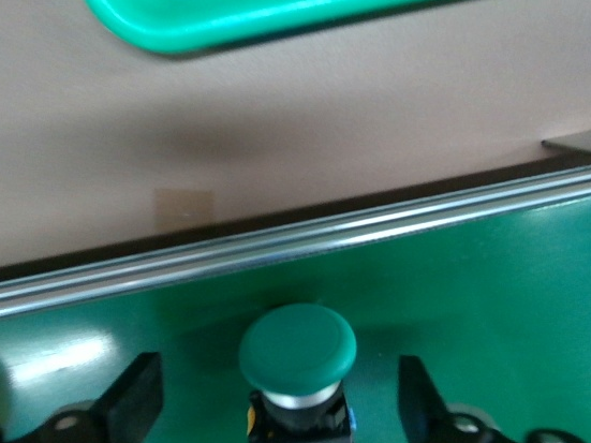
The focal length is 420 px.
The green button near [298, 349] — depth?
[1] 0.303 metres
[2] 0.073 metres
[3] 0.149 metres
[3] 0.149 metres
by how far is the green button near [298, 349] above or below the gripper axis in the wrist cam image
0.014 metres up
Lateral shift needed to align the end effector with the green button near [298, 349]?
0.006 metres to the right
